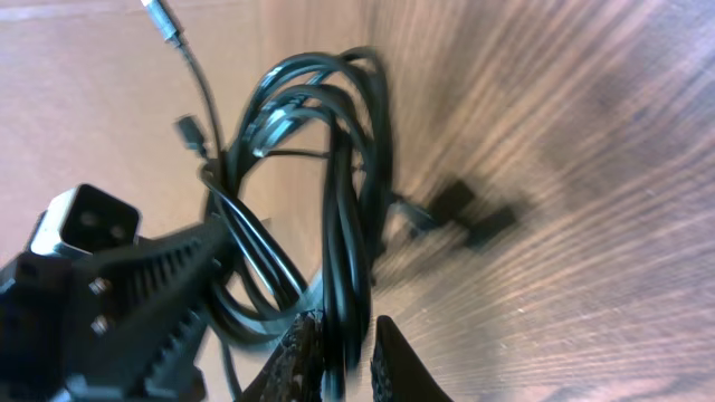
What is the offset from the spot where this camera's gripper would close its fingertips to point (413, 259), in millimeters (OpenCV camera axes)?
(54, 19, 232)

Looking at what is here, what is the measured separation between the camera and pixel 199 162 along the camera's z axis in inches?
28.92

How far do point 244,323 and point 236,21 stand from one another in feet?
1.631

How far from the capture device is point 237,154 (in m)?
0.180

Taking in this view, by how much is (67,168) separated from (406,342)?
2.383 feet

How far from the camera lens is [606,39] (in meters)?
0.133

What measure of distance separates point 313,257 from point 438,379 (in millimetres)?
382

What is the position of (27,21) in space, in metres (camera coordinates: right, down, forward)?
(-0.376, -0.204, 0.414)

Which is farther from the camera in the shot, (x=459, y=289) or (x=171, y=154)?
(x=171, y=154)

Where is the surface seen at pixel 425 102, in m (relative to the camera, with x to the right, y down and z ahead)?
(0.047, -0.064, 0.240)

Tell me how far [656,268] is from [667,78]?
0.239 feet

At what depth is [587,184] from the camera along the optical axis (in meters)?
0.157

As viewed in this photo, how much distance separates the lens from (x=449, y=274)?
0.280m

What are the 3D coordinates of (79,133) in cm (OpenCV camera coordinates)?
(-42.8, -10.3, 56.0)

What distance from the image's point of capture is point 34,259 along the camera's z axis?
15.8 cm

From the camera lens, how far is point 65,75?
0.479 metres

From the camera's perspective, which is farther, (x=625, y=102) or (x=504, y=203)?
(x=504, y=203)

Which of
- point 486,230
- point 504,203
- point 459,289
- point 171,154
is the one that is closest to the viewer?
point 504,203

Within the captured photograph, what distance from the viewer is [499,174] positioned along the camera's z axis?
201 mm

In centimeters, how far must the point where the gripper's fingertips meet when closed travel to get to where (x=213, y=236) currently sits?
9.4

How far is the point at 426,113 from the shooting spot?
24.2 cm

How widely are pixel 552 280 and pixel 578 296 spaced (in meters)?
0.014

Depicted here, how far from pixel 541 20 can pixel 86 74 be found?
566 millimetres

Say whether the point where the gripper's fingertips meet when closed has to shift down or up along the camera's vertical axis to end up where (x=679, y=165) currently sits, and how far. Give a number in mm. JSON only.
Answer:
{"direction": "up", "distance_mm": 46}

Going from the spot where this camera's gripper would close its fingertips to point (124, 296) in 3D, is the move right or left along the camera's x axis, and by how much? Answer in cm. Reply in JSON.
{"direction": "left", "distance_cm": 10.3}

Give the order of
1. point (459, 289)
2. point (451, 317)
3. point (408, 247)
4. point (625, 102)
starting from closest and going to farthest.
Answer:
1. point (625, 102)
2. point (459, 289)
3. point (451, 317)
4. point (408, 247)

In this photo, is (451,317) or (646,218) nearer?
(646,218)
